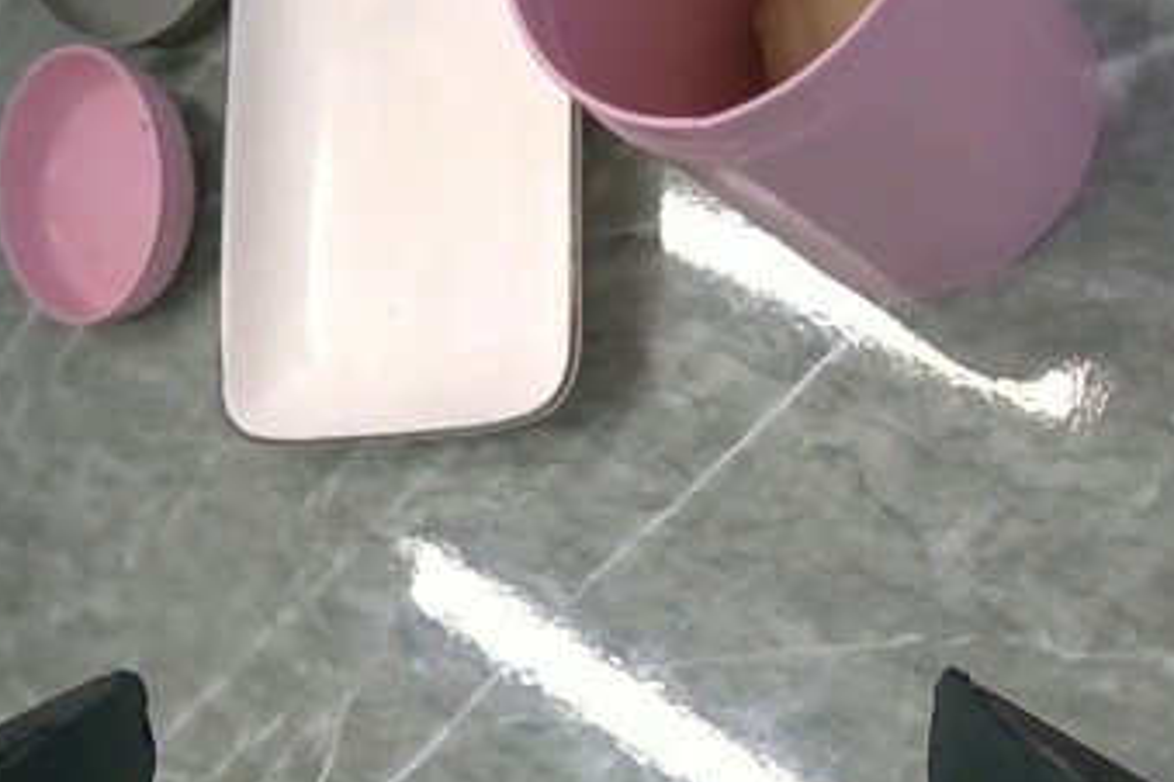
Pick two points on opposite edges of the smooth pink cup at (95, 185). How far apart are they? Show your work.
Actual size ≈ 11.1 cm
Opposite edges: (95, 50), (95, 320)
Size in the image = 320 - 50 = 270 px
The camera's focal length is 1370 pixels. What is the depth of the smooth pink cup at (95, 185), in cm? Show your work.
Distance = focal length × actual size / size in the image = 1370 × 11.1 / 270 = 56.3 cm
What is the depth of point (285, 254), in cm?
51.6
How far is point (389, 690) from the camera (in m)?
0.501
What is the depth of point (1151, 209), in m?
0.380
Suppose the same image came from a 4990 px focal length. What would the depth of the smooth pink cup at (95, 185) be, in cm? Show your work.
Distance = focal length × actual size / size in the image = 4990 × 11.1 / 270 = 205.1 cm
